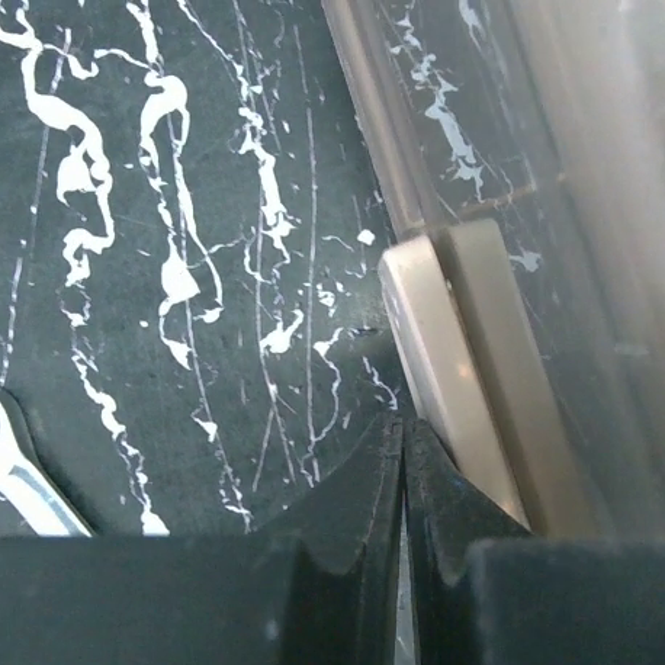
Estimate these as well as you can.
The straight-line distance between the gripper tips and the beige latch seen at (462, 362) is 1.0 inches.
